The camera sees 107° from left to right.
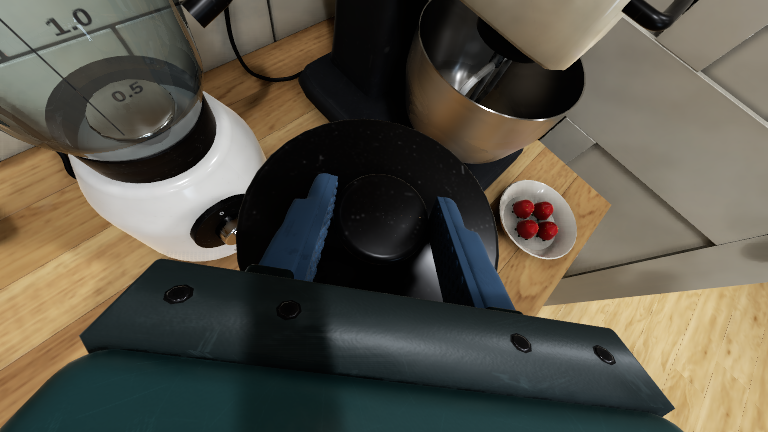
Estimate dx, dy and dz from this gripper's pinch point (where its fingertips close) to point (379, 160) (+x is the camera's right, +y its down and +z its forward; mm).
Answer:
(-3, -26, 20)

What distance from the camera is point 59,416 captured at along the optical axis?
0.119ft

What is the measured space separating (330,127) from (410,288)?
0.351 feet

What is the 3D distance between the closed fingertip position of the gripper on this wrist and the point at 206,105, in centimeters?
19.3

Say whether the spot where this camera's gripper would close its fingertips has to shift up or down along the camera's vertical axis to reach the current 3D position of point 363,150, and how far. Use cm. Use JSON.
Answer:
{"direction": "up", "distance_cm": 3.2}

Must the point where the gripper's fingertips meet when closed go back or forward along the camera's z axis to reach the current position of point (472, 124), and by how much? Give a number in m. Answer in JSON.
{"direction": "forward", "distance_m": 0.146}

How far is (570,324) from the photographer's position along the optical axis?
2.83 inches

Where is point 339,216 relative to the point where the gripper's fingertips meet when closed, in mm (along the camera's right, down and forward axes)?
(-22, 8, -11)

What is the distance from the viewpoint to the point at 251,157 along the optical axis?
0.292 m

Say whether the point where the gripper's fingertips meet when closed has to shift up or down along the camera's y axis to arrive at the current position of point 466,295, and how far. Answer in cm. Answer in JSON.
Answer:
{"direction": "down", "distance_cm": 3.3}

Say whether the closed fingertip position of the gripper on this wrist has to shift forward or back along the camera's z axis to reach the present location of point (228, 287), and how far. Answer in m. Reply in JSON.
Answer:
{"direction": "back", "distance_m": 0.094}

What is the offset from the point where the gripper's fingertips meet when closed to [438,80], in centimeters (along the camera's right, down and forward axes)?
(5.4, -12.8, 13.4)

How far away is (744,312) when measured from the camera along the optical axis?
162.4 cm

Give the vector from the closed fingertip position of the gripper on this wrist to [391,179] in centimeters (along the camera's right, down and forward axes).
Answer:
(0.4, -1.2, 0.2)

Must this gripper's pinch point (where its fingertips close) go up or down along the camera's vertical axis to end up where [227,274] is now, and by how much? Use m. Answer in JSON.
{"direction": "down", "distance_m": 0.020}

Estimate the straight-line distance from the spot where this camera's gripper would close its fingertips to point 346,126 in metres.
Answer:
0.060

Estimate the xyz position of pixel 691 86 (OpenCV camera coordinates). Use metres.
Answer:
(0.539, -0.227, 0.503)

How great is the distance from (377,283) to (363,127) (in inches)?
3.83

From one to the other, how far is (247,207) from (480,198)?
0.134 m

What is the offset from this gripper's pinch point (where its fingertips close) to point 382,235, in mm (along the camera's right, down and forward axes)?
(-1, 17, -11)
